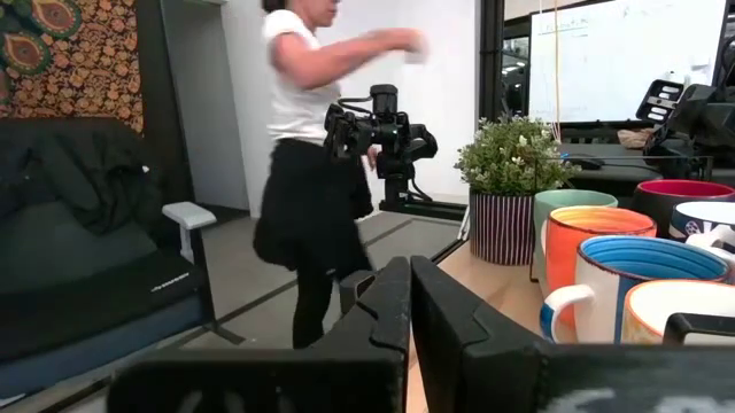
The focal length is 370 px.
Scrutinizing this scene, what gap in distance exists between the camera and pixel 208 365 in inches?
1.38

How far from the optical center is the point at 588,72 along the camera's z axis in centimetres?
291.8

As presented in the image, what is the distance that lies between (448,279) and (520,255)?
553 millimetres

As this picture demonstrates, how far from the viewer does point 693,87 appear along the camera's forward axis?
47.8 cm

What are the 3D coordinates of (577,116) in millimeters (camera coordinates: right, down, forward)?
(1656, -747, 3029)

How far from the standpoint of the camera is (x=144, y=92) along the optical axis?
144.2cm

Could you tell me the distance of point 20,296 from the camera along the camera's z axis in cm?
115.0

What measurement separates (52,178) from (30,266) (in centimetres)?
28.4

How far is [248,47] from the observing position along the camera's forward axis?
3150mm

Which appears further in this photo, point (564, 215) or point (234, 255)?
point (234, 255)

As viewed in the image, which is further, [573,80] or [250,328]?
[573,80]

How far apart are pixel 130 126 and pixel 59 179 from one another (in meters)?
0.325

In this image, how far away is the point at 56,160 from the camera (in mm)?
1184

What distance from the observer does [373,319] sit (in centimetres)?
6.7

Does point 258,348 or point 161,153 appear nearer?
point 161,153

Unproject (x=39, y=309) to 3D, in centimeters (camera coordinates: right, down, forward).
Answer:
(-97.3, 29.5, 107.8)

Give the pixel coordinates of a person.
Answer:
(306, 172)

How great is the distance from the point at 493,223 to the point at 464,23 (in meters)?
2.086
